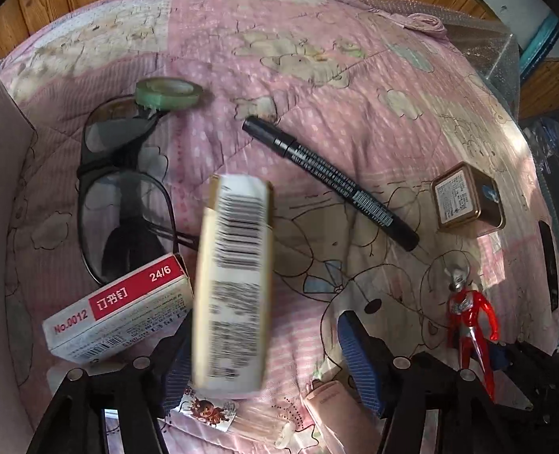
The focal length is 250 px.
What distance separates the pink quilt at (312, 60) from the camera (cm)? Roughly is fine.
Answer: 20 cm
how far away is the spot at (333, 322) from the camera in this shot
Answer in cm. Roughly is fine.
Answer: 13 cm
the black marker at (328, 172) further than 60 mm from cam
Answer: Yes
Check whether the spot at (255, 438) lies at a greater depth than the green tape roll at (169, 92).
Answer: No
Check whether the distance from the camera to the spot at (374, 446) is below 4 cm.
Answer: No
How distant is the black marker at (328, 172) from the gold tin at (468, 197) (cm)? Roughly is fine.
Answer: 11 cm
